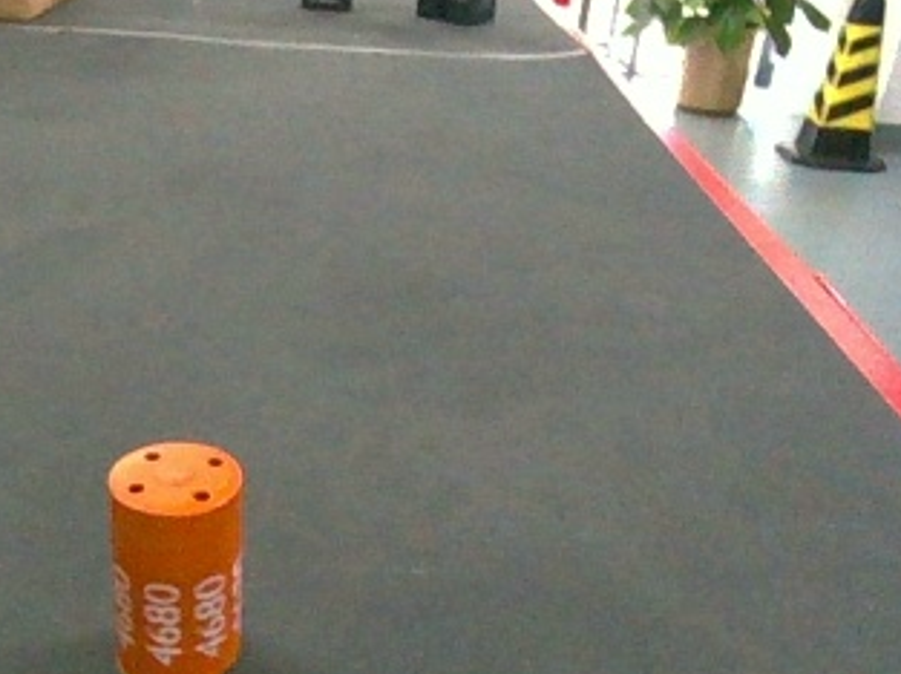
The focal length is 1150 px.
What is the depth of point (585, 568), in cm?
45.9
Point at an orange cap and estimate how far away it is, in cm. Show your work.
Position in the image: (182, 565)
Opposite edges: (110, 570), (243, 570)
Span in the image = 243 - 110 = 133 px
Actual span: about 4.3 cm
Depth = focal length * actual span / span in the image = 1150 * 4.3 / 133 = 37.2 cm
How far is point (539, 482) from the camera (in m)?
0.513
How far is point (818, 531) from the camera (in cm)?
49.2
